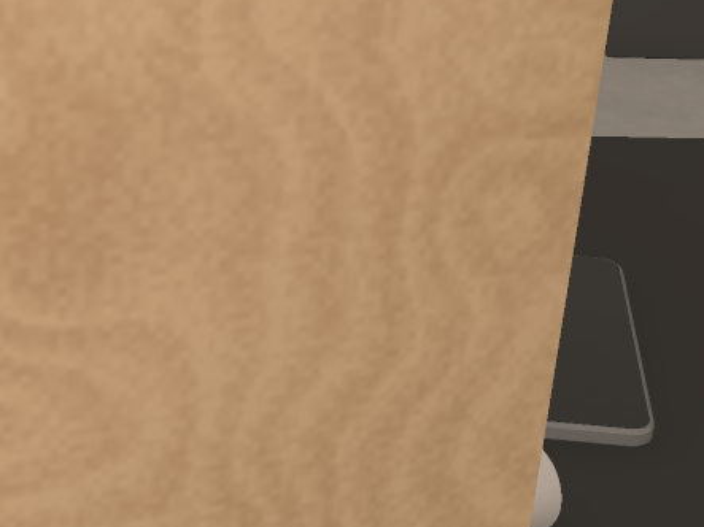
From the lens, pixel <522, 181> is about 253 mm away.
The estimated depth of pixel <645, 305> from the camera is 766 mm.
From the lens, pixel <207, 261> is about 237 mm away.
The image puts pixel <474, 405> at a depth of 270 mm.
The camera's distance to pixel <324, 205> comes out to 241 mm.
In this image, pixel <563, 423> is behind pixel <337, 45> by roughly 430 mm.
